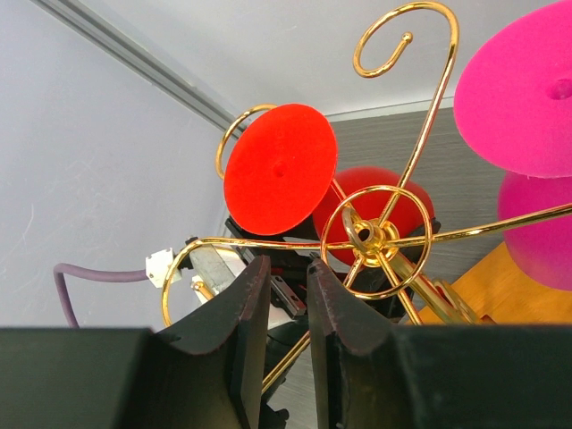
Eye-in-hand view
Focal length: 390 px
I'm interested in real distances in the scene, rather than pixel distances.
Q: distance between pixel <218, 283> and pixel <137, 298>? A rough figure will do. Tell me briefly.
Answer:
Somewhere around 53 cm.
Depth to pixel <423, 158>, please. A rough figure will do. Tell me briefly.
Answer:
Depth: 54 cm.
Estimate depth: pixel <20, 122>. A rough figure will do. Tell me briefly.
Answer:
Somewhere near 54 cm.
the depth at pixel <137, 298>? A rough figure will do. Tell me briefly.
Answer:
The camera is 69 cm from pixel <137, 298>.
